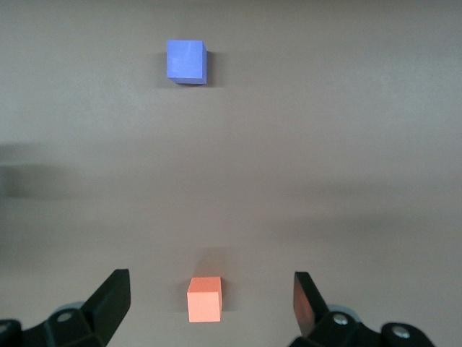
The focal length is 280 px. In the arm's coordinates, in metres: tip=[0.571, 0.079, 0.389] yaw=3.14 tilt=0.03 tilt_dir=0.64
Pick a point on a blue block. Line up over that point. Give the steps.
Blue block: at (186, 56)
Going straight down, the gripper lands at: (230, 178)
Gap right in the image ≈ -0.068 m
Gap up in the image ≈ 0.212 m
Image right, in the arm's axes = (cos(yaw), sin(yaw)) = (cos(3.14), sin(3.14)) = (-1.000, 0.002)
Image up, in the arm's axes = (-sin(yaw), cos(yaw)) = (-0.002, -1.000)
Move = gap right · image right + gap up · image up = -0.068 · (-1.000, 0.002) + 0.212 · (-0.002, -1.000) = (0.068, -0.212) m
Target = tip + move = (0.571, 0.079) + (0.068, -0.212) = (0.639, -0.133) m
Length of the move = √(0.068² + (-0.212)²) = 0.223 m
Lined up already (within 0.02 m)? 0.223 ≥ 0.02, so no
